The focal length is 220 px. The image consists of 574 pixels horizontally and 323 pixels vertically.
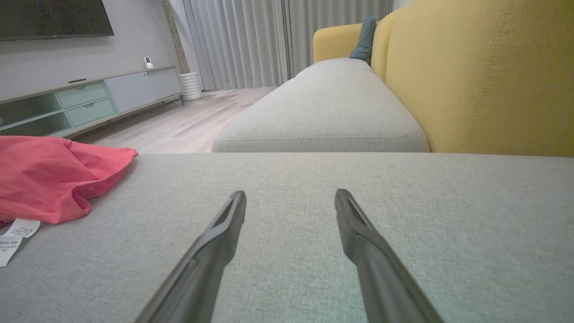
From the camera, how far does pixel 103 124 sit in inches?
88.79

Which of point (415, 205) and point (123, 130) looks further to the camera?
point (123, 130)

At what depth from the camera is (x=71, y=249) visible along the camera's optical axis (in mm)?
206

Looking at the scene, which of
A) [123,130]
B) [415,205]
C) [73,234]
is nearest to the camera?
[415,205]

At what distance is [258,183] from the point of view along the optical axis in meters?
0.269

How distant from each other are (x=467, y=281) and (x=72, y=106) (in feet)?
8.311

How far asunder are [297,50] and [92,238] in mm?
3692

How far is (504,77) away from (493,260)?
1.167 ft

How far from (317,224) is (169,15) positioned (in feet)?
12.477

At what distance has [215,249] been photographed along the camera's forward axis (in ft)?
0.251

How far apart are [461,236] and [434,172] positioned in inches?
4.17

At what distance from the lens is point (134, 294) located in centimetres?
15.7

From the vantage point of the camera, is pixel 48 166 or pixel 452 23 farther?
pixel 452 23

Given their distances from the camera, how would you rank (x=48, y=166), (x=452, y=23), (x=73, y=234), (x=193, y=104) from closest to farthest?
(x=73, y=234), (x=48, y=166), (x=452, y=23), (x=193, y=104)

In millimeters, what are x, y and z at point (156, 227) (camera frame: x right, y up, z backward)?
(-130, -48, -218)

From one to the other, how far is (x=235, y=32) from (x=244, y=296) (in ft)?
13.317

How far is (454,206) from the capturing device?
197 mm

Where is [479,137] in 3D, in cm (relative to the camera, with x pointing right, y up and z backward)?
(35.1, 7.7, -39.3)

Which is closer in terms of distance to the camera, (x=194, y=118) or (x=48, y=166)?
(x=48, y=166)

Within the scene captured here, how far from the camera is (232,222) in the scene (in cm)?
8.7

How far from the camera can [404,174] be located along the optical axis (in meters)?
0.255

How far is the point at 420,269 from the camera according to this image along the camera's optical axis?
147 mm

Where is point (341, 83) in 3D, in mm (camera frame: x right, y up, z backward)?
(227, 403, -927)
